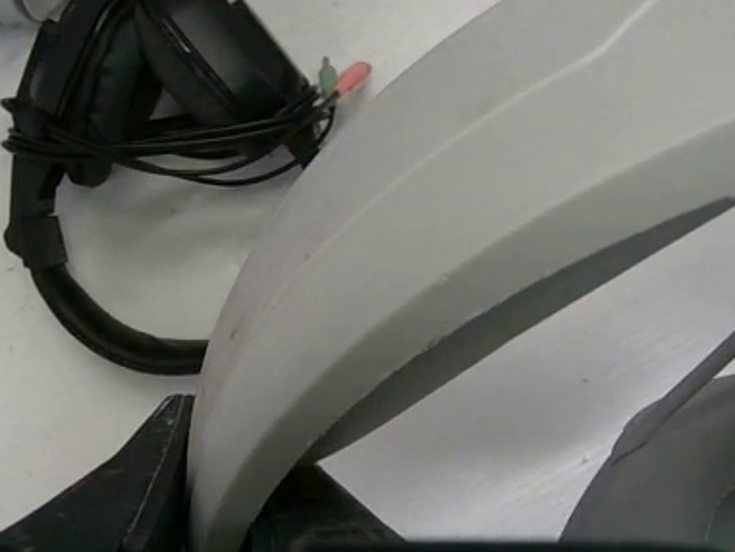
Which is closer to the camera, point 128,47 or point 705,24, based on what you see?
point 705,24

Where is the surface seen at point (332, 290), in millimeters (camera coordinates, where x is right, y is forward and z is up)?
(-4, 84, -2)

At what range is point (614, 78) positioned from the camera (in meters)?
0.076

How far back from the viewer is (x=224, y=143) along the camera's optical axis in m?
0.324

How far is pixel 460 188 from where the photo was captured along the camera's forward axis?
0.078 m

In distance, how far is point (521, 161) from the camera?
0.076 m

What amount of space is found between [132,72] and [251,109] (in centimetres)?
5.4

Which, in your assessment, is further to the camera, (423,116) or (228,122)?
(228,122)

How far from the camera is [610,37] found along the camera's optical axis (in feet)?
0.263

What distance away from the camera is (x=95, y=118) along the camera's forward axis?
12.52 inches

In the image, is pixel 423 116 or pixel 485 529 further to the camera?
pixel 485 529

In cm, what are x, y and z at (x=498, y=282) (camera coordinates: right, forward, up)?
(1.2, 7.3, -0.1)

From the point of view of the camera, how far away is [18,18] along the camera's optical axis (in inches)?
14.10

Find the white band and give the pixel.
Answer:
(519, 112)

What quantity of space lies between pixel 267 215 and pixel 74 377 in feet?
0.435

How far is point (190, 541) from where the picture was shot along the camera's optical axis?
9.7 cm

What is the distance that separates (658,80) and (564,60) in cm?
1.1

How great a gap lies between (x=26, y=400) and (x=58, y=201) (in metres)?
0.108
